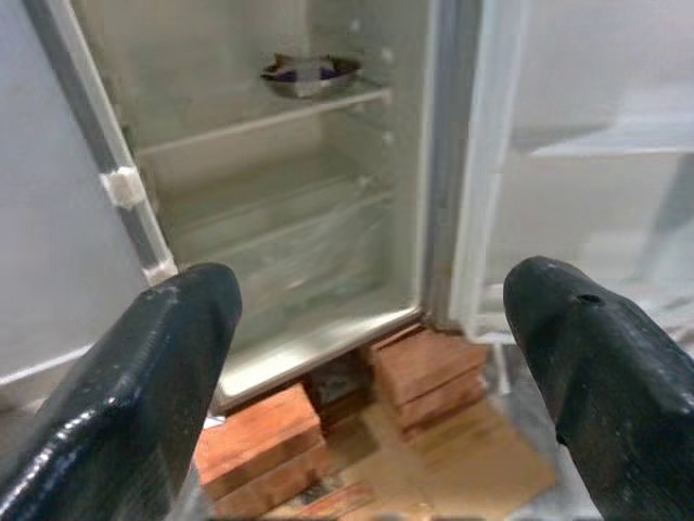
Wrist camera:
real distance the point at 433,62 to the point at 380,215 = 0.305 metres
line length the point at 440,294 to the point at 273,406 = 0.361 metres
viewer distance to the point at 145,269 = 0.540 metres
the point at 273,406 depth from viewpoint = 0.784 metres
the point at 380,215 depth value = 0.827 metres
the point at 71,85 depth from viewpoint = 0.409 metres
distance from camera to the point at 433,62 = 0.585 metres
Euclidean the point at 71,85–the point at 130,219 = 0.149 metres
